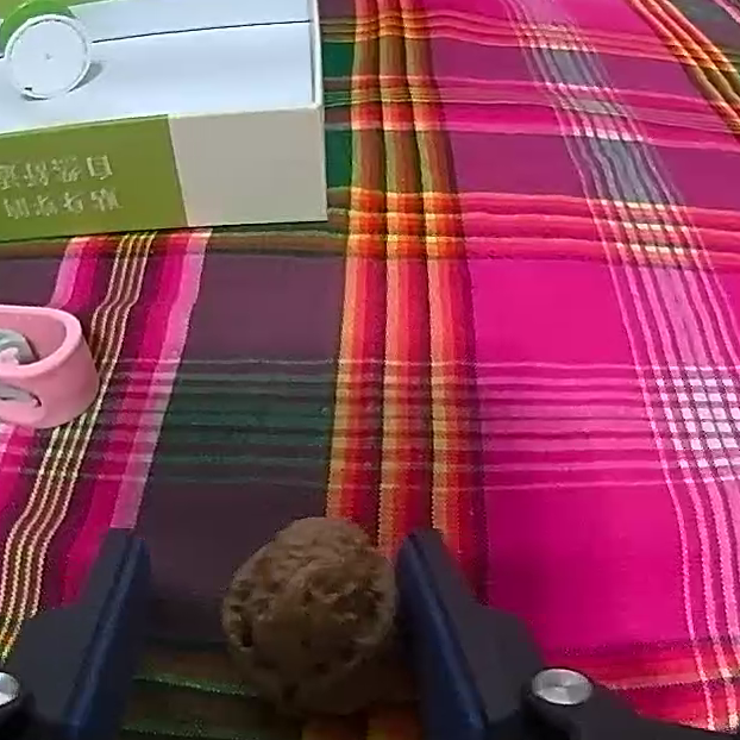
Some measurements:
Quick one: is the walnut under 0.01 metres wide? Reply YES or NO.
Answer: NO
Looking at this photo, what's the depth of the walnut? [meters]
Answer: about 0.101 metres
